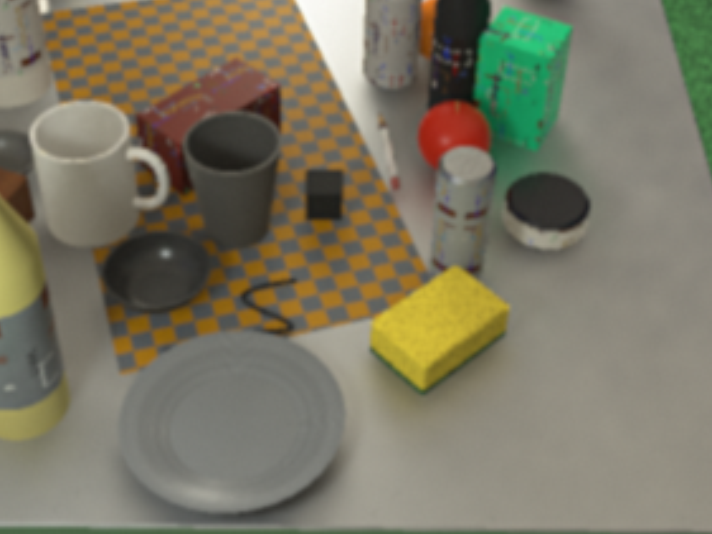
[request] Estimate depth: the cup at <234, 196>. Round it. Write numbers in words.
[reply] one hundred seventeen centimetres
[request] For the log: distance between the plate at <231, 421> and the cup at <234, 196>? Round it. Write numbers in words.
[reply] twenty-one centimetres
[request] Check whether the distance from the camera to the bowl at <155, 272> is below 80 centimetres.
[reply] no
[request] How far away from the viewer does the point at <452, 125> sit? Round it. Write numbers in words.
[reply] one hundred twenty-seven centimetres
